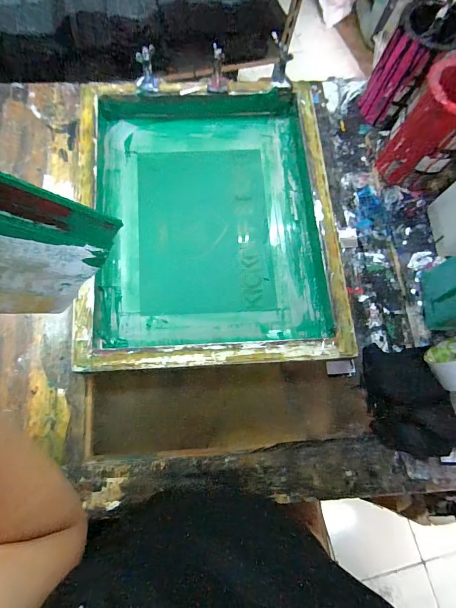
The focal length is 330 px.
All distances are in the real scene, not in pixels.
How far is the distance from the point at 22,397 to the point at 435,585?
4.795ft

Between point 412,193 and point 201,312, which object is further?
point 412,193

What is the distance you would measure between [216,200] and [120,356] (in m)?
0.32

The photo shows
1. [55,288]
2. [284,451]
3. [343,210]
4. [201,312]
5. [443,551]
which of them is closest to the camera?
[55,288]

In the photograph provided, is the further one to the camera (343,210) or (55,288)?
(343,210)

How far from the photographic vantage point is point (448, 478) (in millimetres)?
458

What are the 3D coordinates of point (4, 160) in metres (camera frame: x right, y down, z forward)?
(-0.405, -0.256, 0.591)

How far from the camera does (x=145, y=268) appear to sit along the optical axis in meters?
0.53

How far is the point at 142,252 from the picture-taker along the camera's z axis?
53.5cm

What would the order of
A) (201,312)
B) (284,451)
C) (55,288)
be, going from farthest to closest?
(201,312) → (284,451) → (55,288)

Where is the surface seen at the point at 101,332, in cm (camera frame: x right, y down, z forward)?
(-19.2, 4.5, 47.9)

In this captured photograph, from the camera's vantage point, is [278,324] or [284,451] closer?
[284,451]

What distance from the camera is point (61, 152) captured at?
59.5 centimetres

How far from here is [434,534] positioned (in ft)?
3.58

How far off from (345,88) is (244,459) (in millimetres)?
719

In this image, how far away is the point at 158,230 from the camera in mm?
553

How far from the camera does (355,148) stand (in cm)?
64.7

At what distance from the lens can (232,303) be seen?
52.3 centimetres

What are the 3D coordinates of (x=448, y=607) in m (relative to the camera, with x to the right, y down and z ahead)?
(0.723, 0.999, 1.037)

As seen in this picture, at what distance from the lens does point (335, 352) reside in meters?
0.47

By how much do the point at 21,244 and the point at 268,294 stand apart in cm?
37.2

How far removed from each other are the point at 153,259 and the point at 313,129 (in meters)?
0.36

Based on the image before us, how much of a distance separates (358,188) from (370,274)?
16.6 cm
